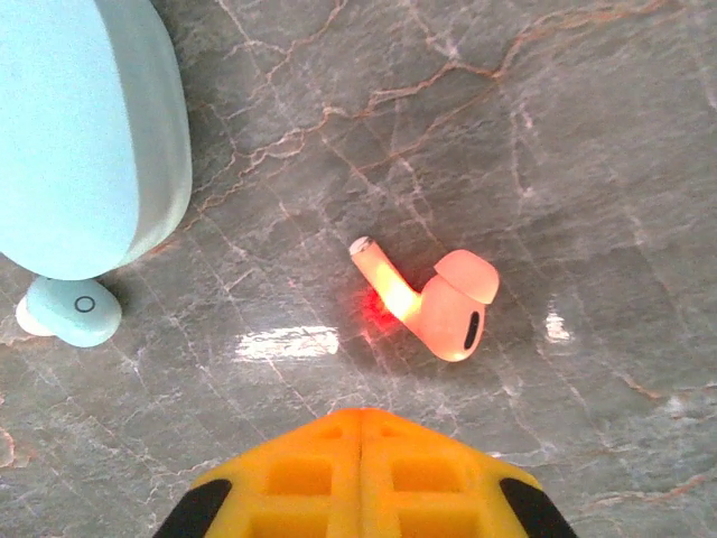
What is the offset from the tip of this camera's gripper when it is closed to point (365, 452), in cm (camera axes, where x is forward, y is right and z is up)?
(-2.2, 0.0, 0.5)

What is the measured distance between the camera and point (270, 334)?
0.359 ft

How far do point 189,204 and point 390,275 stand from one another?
0.161 ft

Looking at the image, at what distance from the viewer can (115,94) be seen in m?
0.07

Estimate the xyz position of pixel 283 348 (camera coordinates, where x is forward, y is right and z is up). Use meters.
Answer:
(0.110, -0.020, -0.021)

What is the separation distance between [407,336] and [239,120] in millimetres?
61

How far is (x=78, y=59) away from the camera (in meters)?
0.07

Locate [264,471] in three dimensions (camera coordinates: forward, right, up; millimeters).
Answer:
(67, -15, -32)

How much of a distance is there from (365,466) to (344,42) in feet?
0.25

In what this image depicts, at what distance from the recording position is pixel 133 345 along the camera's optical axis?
118mm

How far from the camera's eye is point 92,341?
106mm

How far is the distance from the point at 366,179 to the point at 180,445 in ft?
0.32

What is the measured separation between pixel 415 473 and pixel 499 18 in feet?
0.26

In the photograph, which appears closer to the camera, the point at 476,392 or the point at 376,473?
the point at 376,473

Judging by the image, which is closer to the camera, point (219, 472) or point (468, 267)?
point (219, 472)

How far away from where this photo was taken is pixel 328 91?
8.7 centimetres

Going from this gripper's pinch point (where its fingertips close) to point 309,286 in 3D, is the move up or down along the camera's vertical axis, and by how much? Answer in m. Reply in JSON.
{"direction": "up", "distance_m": 0.030}

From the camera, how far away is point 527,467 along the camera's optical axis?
0.11 m

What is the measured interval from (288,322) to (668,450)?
0.310 feet

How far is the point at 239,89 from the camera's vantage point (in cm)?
9.0

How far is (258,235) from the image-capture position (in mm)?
101

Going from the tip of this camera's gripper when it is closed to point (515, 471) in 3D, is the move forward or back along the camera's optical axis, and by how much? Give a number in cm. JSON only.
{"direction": "back", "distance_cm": 2.7}

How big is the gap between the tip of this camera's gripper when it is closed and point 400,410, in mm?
19

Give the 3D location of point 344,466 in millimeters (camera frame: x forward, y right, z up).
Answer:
(68, -3, -31)

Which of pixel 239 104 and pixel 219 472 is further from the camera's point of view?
pixel 239 104
